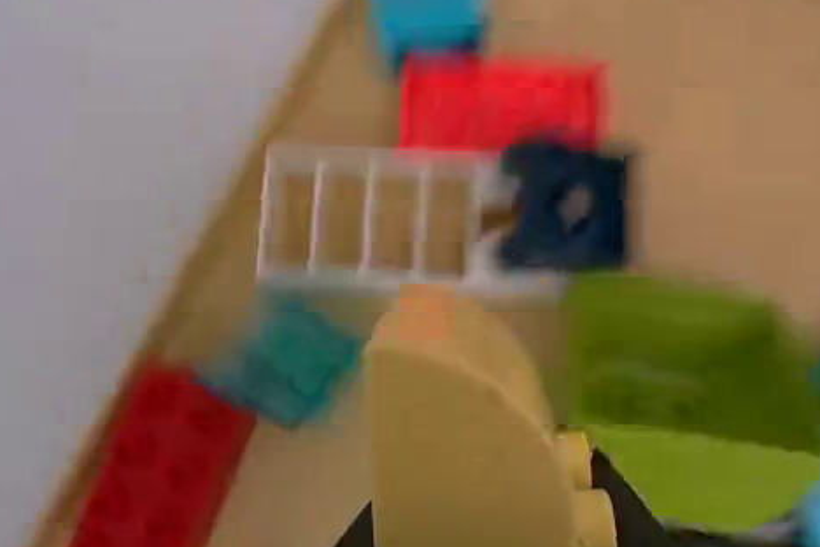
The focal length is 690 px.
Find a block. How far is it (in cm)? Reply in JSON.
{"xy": [177, 439], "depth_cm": 18.4}
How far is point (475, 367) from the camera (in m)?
0.07
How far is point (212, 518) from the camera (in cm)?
19.8
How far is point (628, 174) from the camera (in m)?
0.17
